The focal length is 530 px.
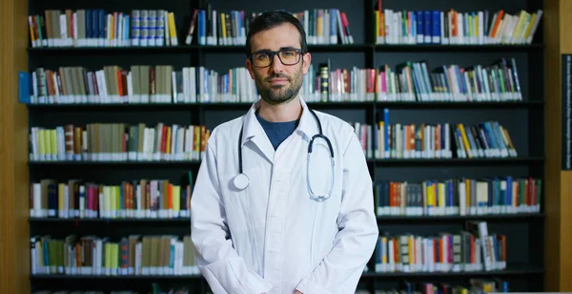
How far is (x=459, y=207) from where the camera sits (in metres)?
3.78

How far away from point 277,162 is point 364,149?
2264 millimetres

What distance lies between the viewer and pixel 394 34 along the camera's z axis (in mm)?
3793

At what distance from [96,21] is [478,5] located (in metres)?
2.87

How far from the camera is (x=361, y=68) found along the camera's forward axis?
4070 millimetres

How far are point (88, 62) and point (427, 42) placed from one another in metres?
2.56

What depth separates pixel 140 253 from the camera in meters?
3.76

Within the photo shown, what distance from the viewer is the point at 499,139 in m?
3.82

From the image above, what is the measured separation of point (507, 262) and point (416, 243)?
86 cm

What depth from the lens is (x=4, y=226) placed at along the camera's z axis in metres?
3.67

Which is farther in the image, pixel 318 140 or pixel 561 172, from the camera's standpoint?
pixel 561 172

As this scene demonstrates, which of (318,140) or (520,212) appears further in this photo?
(520,212)

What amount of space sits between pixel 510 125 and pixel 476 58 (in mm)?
583

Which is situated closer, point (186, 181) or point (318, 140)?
point (318, 140)

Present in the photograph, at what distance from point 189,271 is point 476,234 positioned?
6.83 ft

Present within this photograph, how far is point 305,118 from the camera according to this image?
5.43 feet

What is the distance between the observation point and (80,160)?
378cm

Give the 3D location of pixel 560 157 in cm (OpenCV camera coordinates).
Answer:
(190, 8, 368)

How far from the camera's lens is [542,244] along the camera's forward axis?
12.9ft

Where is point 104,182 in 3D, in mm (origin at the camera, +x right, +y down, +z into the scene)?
(-1400, 276, 4090)

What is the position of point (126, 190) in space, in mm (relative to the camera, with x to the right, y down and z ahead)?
(-1131, 307, 3756)
